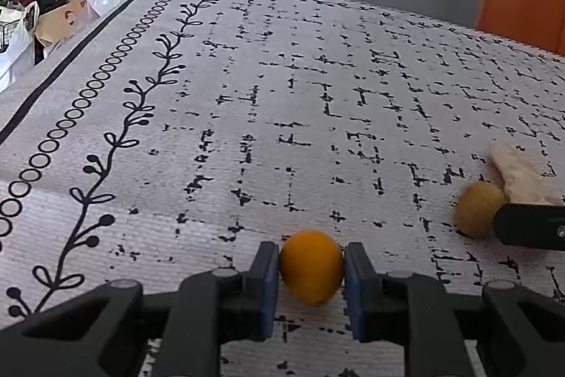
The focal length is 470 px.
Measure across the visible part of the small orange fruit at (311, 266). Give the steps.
Real size ≈ 2.3 cm
Edges: (311, 230), (311, 305)
Size in the image = 305 - 230 = 75 px
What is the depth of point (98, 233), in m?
0.159
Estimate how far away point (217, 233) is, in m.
0.173
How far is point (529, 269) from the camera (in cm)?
19.4
